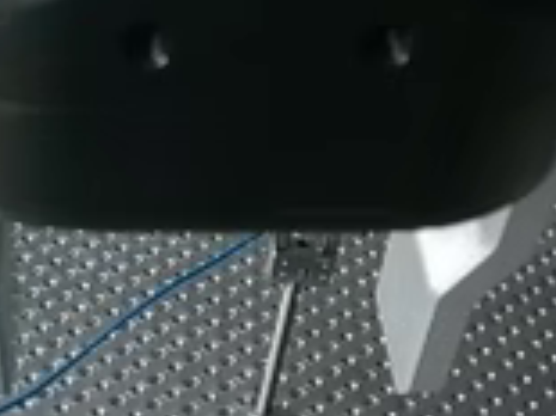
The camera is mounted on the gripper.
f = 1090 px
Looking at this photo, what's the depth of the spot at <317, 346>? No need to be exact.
64 cm
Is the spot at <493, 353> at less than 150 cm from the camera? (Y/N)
Y
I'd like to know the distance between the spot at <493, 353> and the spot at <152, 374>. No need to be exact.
20 cm
